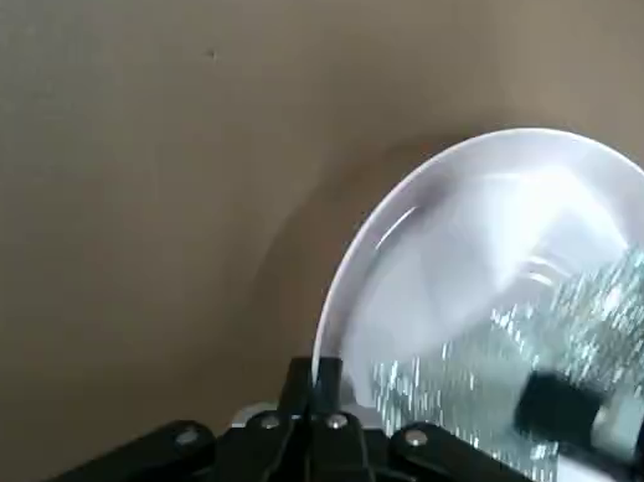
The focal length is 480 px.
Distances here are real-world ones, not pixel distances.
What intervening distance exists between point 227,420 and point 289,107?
11.0 cm

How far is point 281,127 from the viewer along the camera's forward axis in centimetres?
17.0

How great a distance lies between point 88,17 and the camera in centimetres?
15.5

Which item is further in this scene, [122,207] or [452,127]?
[452,127]

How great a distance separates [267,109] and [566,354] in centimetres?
14.4

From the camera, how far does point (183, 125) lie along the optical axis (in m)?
0.161

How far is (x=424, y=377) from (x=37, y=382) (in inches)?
4.83

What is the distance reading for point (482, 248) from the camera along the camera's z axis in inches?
6.84

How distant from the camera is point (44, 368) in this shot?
0.488ft

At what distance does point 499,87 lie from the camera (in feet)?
0.641

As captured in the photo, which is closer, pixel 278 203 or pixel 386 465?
pixel 386 465

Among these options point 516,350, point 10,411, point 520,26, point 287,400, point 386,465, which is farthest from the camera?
point 520,26

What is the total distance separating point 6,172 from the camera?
147mm

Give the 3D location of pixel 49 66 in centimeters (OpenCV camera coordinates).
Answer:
(-8.5, -5.5, 15.1)

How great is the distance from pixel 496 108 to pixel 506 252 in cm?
6.2

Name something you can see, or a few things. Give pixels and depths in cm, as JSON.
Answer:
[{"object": "pink plate", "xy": [491, 247], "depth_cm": 17.5}]

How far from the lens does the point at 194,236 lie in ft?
0.530

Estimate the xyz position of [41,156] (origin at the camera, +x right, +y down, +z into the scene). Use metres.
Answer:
(-0.086, -0.026, 0.150)
